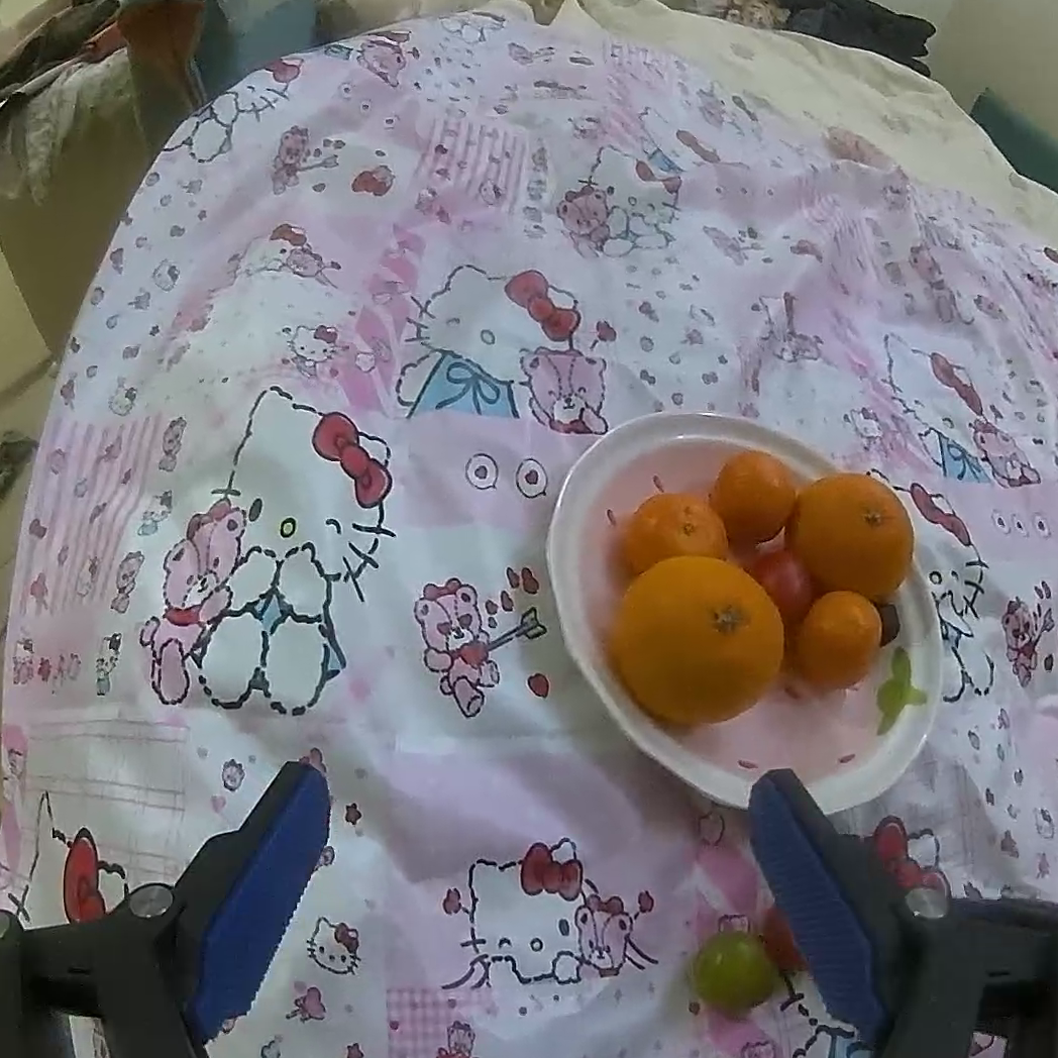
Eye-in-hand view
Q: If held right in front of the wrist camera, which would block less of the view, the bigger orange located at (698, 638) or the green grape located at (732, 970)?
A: the green grape
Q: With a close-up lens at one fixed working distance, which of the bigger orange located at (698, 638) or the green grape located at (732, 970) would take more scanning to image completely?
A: the bigger orange
